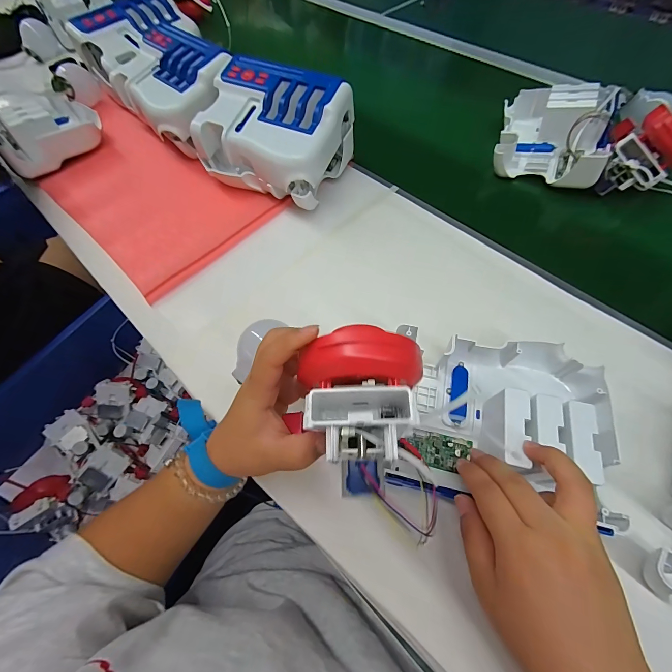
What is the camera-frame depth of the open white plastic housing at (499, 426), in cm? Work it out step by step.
Opposite edges: (407, 440), (617, 440)
Physical size across the line of sight ≈ 18.0 cm
Size in the image = 617 − 407 = 210 px
Focal length ≈ 320 px
Distance from the camera = focal length × physical size / size in the image = 320 × 18.0 / 210 = 27.4 cm
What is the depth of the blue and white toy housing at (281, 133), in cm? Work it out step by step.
Opposite edges: (199, 113), (350, 161)
Physical size across the line of sight ≈ 21.3 cm
Size in the image = √((350 − 199)² + (161 − 113)²) = 158 px
Distance from the camera = focal length × physical size / size in the image = 320 × 21.3 / 158 = 43.1 cm
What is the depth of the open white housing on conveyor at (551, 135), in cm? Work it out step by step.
Opposite edges: (493, 152), (611, 152)
Physical size across the line of sight ≈ 17.1 cm
Size in the image = 611 − 493 = 118 px
Distance from the camera = focal length × physical size / size in the image = 320 × 17.1 / 118 = 46.4 cm
